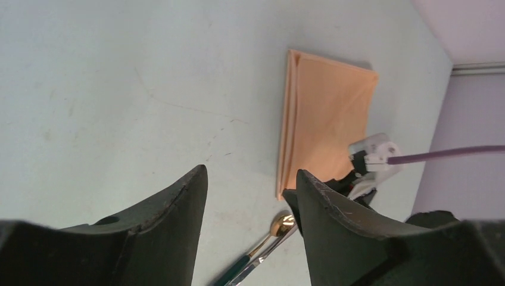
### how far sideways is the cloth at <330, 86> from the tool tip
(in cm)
Just about 14.3 cm to the right.

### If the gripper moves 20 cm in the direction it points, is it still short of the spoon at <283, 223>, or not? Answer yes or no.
no

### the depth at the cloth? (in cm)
46.7 cm.

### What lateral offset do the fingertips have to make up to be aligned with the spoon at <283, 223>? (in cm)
Probably 5.3 cm to the right.

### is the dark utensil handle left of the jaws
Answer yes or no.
yes

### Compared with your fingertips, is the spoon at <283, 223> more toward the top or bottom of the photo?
The spoon at <283, 223> is nearer the bottom of the photo than the fingertips.

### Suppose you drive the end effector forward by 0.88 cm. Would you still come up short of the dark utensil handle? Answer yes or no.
yes

